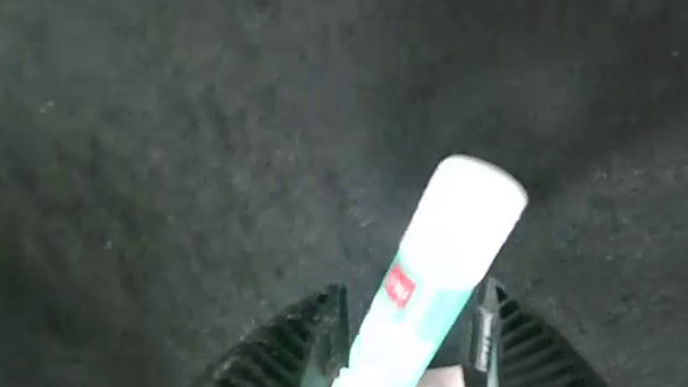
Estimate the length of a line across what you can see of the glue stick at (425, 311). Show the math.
Physical span ≈ 1.9 cm
Endpoints: (381, 286), (451, 326)
Apparent span = √((451 − 381)² + (326 − 286)²) = 81 px
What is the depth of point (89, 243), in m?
0.150
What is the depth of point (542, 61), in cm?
11.8
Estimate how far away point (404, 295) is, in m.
0.134
